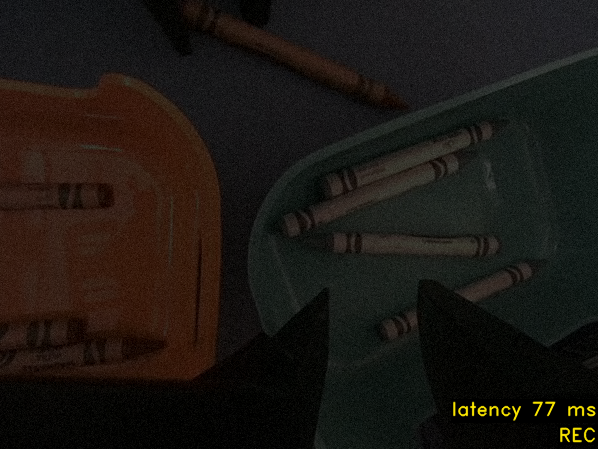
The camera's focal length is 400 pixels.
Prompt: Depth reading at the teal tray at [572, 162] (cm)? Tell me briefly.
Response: Relative to the camera, the teal tray at [572, 162] sits at a depth of 16.6 centimetres.

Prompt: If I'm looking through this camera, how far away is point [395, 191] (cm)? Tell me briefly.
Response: Relative to the camera, point [395, 191] sits at a depth of 15.5 centimetres.

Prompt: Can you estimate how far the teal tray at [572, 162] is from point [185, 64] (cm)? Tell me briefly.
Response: The straight-line distance between point [185, 64] and the teal tray at [572, 162] is 16.2 centimetres.

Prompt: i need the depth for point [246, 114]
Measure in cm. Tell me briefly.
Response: Point [246, 114] is at a depth of 15.2 centimetres.

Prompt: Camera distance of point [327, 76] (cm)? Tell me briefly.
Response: The distance from the camera to point [327, 76] is 15.4 centimetres.

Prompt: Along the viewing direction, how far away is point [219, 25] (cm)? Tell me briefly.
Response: Point [219, 25] sits 14.4 centimetres from the camera.

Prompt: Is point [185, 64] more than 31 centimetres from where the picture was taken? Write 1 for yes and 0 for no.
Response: 0

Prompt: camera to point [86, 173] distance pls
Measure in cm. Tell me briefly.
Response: Point [86, 173] appears at a camera distance of 13.8 centimetres.

